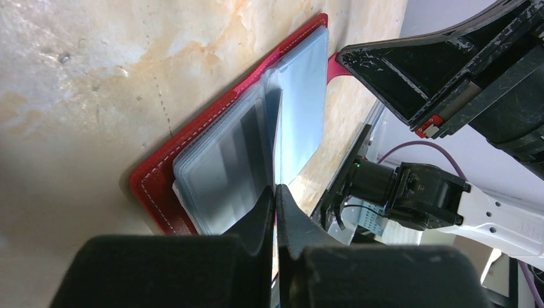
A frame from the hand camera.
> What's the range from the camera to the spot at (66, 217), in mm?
Estimated at 79 millimeters.
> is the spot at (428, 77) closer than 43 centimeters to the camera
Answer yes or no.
Yes
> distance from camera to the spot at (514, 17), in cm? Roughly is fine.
I'd say 16 centimeters.
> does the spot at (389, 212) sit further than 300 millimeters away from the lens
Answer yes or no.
Yes
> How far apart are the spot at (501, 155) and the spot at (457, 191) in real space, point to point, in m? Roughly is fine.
Around 0.36 meters, point to point.
